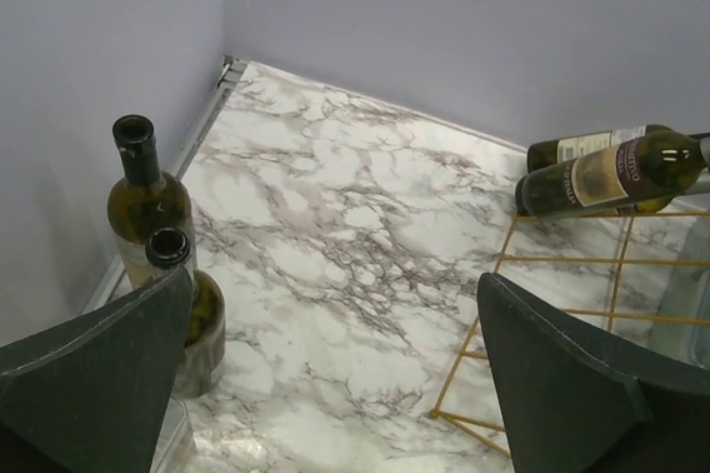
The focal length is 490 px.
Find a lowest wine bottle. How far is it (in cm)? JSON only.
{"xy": [656, 165], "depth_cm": 51.8}
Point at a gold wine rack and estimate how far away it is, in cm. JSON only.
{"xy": [486, 431], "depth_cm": 59.7}
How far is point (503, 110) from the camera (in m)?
0.852
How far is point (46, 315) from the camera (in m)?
0.513
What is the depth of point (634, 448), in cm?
6.7
